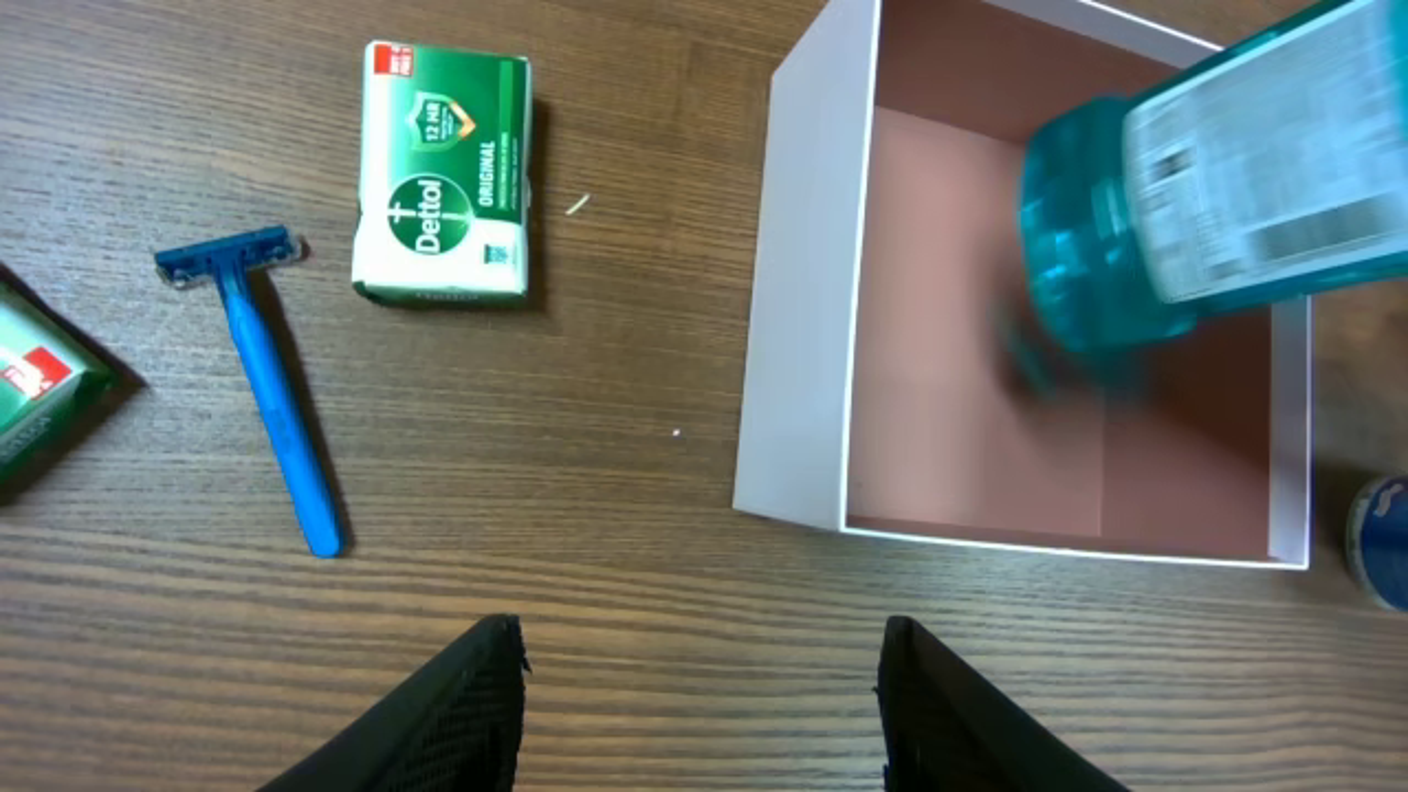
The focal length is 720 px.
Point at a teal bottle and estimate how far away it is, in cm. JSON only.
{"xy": [1215, 188], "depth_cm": 18.2}
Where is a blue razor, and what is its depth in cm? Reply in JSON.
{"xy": [216, 260], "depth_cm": 23.4}
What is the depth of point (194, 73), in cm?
24.9
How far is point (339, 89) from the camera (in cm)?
26.2
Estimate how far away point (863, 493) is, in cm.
30.7
